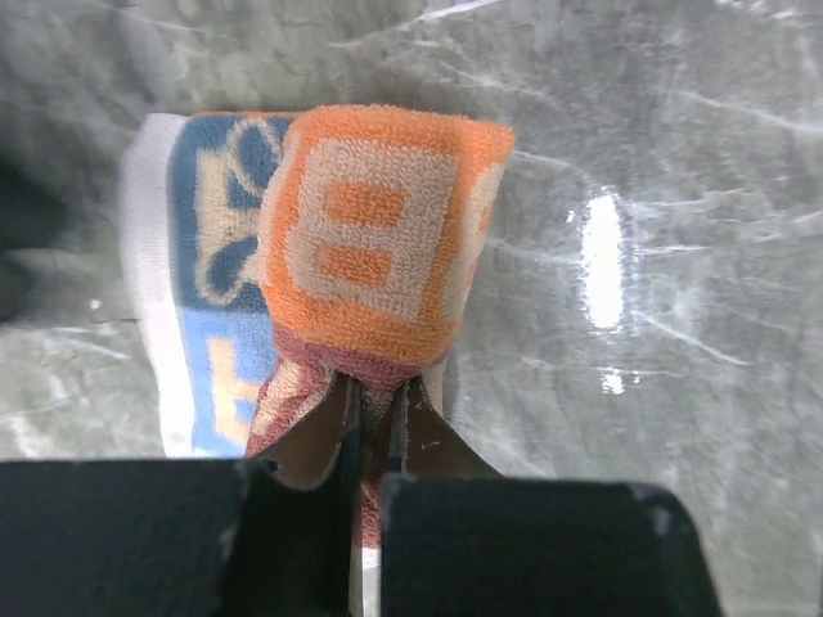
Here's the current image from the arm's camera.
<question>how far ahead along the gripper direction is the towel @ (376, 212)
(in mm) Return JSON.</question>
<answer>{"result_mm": 6}</answer>
